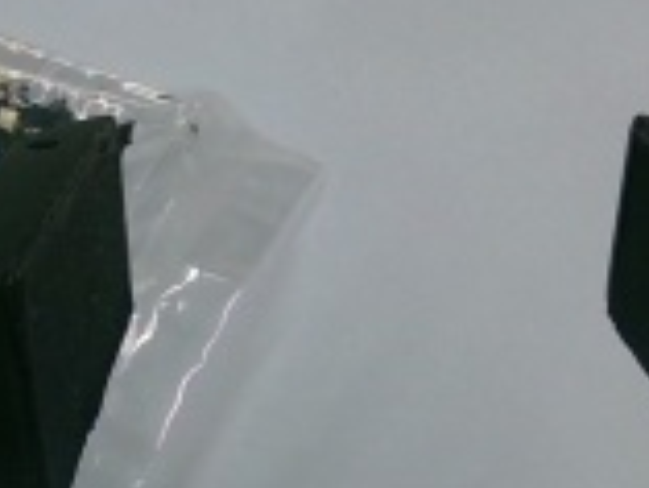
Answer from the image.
What's the camera's distance to the spot at 93,444 (cm)? Number only.

19.3

I want to know how far the spot at 84,72 is from the camera. Use cm. Number only.

25.5

I'm checking: the spot at 634,59 further than 10cm from the camera? Return a boolean.

True

Can you tell me whether the spot at 39,262 or the spot at 539,55 is closer to the camera?

spot at 39,262

I want to know how far the spot at 80,320 is from the camera. Use cm. Number only.

9.1

What's the distance from my viewpoint to the spot at 55,35 (cm)? Number only.

26.6

Estimate how far the spot at 55,35 lies from the spot at 93,444 in the physical scene. Use cm. Number only.

13.2

Q: distance between the spot at 634,59 and the spot at 80,320 (cm)? Number only.

25.2

